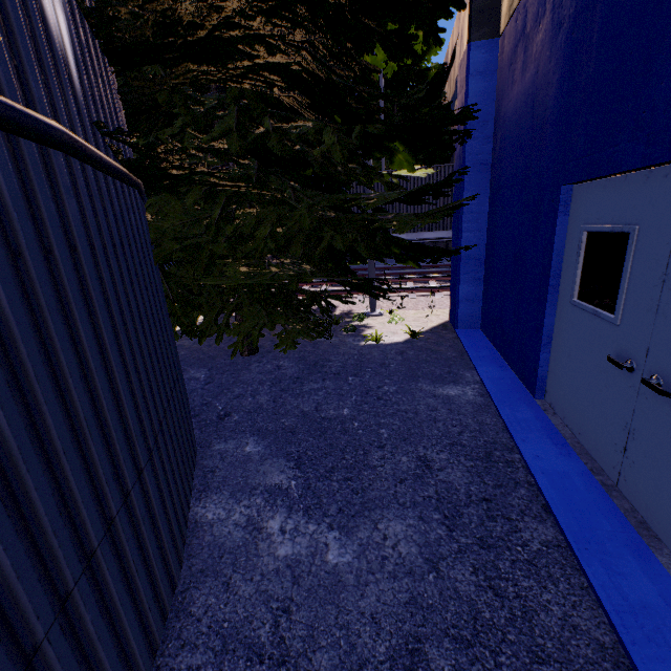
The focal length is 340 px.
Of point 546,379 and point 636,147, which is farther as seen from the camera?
point 546,379

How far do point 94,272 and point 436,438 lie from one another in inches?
134

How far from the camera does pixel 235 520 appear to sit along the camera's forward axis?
2.84 metres

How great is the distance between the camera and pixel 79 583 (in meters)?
1.40

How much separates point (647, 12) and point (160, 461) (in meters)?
4.55

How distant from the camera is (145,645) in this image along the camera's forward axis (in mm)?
1849

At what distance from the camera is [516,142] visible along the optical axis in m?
4.80

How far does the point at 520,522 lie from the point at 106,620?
2.73 meters

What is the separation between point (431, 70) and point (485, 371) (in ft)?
63.0

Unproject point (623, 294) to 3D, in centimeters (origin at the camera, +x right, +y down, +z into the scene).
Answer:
(232, -33, 270)

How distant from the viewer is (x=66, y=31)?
190 cm

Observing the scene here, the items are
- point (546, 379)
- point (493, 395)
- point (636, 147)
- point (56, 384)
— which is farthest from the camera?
point (493, 395)

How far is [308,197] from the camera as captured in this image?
14.9 ft

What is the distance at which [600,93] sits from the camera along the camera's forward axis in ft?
9.23

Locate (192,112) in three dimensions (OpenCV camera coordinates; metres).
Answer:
(-1.62, -2.52, 3.80)

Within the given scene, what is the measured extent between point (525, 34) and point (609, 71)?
8.35 feet

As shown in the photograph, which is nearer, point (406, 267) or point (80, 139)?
point (80, 139)

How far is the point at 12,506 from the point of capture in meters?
1.13

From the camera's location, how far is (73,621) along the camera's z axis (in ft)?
4.42

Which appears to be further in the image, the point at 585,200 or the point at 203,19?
the point at 585,200

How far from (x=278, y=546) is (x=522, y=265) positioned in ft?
14.6

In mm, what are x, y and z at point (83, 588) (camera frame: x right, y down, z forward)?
(-1067, 1072, 1420)

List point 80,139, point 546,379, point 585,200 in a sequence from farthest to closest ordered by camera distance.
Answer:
point 546,379, point 585,200, point 80,139
